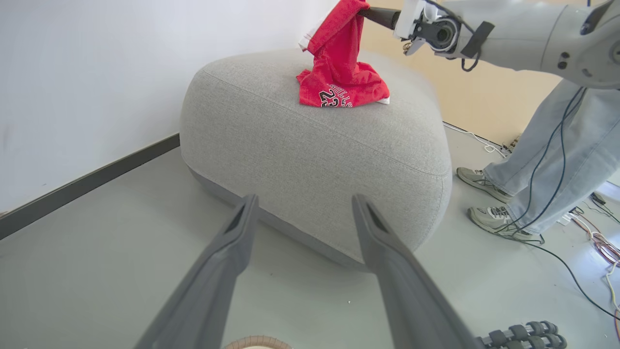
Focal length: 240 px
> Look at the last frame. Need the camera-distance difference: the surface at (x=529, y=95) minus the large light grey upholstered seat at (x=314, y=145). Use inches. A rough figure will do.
~45in
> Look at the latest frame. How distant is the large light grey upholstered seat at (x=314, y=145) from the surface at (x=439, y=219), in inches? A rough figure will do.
~10in
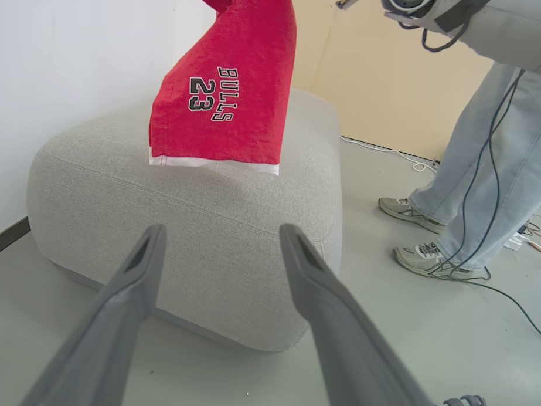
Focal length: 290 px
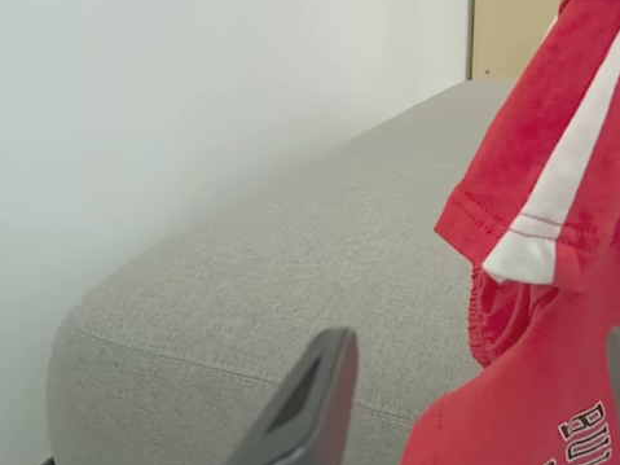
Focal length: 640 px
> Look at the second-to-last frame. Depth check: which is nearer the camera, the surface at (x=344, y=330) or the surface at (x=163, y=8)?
the surface at (x=344, y=330)
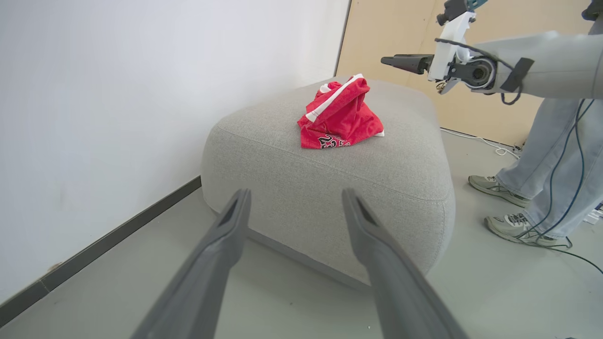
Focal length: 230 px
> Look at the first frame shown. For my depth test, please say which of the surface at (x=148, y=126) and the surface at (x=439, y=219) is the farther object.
the surface at (x=148, y=126)
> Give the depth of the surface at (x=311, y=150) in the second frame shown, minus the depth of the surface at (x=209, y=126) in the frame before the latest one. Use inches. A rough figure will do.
-14in
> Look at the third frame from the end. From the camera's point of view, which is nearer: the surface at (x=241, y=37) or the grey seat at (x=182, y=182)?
the surface at (x=241, y=37)
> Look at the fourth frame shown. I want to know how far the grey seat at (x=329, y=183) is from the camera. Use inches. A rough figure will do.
~17in
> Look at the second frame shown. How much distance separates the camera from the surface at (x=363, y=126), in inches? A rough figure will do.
~76in
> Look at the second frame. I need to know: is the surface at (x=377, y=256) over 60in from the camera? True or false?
false
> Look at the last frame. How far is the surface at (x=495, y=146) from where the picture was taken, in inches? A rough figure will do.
~65in
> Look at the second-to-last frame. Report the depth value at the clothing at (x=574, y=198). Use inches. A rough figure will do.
~6in
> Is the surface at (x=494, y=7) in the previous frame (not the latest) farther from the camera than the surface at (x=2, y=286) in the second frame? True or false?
true
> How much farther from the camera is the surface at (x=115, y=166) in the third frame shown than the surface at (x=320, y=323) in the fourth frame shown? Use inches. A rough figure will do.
15in
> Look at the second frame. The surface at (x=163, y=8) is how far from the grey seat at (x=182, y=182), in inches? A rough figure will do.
~34in
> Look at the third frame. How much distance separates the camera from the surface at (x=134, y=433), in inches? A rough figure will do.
~21in
